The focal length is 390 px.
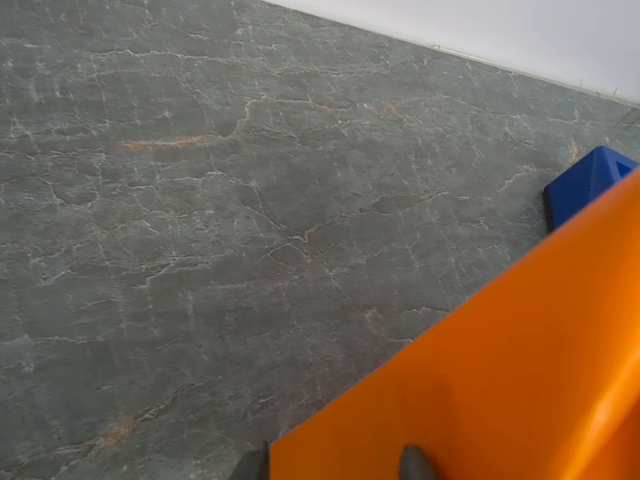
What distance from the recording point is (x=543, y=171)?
16.80 inches

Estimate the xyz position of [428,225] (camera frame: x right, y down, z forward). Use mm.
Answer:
(91, -11, 331)

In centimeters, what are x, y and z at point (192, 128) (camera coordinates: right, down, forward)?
(-9.3, -7.6, 29.6)

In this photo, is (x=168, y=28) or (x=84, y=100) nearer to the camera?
(x=84, y=100)

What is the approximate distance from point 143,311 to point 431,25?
1.433ft

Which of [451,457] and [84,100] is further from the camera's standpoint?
[84,100]

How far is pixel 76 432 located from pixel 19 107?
194 mm

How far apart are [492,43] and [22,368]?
561mm

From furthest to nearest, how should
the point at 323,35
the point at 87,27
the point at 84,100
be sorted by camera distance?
the point at 323,35
the point at 87,27
the point at 84,100

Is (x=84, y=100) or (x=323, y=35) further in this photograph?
(x=323, y=35)

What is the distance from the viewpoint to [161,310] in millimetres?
228

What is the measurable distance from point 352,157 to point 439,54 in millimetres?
215

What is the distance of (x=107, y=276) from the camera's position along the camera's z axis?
0.746ft

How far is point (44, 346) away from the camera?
0.660 feet

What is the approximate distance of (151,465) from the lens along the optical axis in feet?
0.629

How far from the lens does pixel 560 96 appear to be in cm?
52.1

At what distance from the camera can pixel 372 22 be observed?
1.473 ft

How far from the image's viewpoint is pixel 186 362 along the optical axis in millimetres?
219

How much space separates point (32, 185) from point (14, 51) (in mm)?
105

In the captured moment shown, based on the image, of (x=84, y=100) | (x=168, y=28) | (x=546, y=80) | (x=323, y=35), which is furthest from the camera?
(x=546, y=80)

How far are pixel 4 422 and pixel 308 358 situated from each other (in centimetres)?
15.1

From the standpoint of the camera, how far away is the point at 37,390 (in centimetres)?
19.2

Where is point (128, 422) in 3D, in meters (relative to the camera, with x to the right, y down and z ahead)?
(-0.095, 0.085, 0.197)
